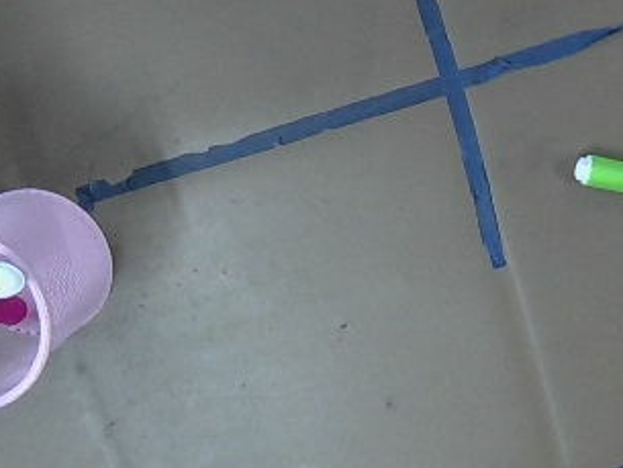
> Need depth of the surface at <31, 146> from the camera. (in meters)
Around 0.522 meters.
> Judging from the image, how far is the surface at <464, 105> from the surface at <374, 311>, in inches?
About 4.8 inches.
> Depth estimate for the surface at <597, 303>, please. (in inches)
The surface at <597, 303> sits about 19.6 inches away.
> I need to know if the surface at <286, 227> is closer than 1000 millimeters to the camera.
yes
